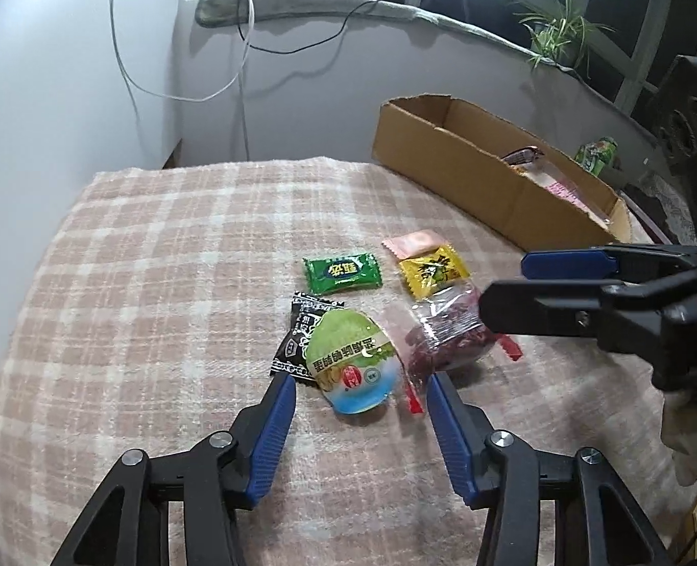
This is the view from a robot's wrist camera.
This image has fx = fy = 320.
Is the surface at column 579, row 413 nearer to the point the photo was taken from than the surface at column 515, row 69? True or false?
true
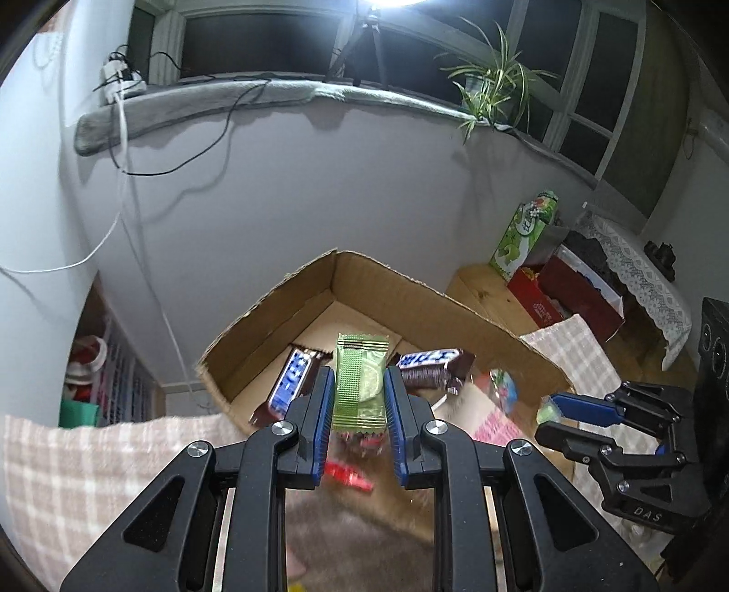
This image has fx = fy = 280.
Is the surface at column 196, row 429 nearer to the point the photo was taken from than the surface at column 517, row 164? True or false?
true
